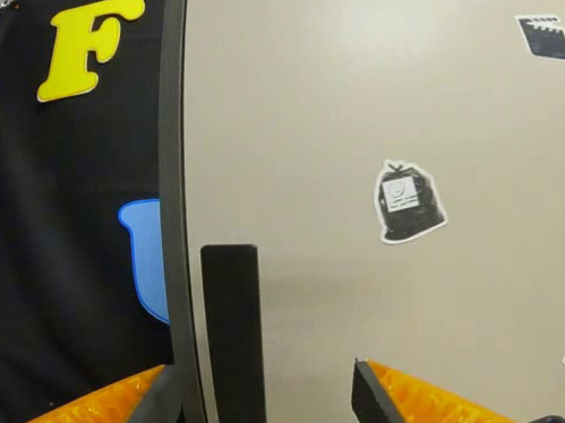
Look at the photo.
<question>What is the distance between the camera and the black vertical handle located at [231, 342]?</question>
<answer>210 mm</answer>
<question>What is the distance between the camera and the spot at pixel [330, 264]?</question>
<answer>201 mm</answer>
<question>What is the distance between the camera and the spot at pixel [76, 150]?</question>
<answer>686 mm</answer>
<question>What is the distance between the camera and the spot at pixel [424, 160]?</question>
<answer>191 mm</answer>
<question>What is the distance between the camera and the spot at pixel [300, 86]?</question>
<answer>201 mm</answer>
